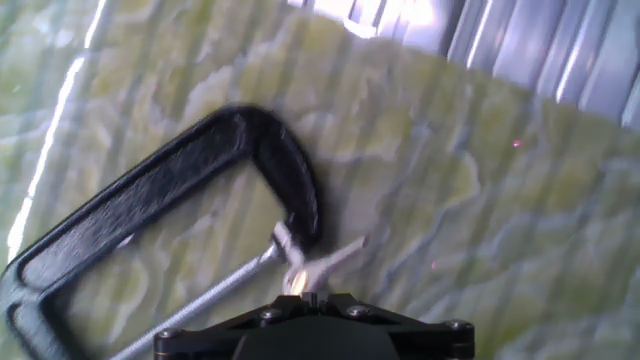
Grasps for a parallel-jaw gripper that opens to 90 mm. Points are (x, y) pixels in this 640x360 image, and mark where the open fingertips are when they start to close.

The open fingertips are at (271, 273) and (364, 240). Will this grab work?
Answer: Yes

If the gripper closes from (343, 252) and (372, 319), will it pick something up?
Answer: No

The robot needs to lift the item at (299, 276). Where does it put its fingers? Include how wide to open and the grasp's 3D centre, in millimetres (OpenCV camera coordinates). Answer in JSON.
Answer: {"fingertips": [[311, 238], [327, 284]], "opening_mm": 38, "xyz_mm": [-3, 66, 349]}

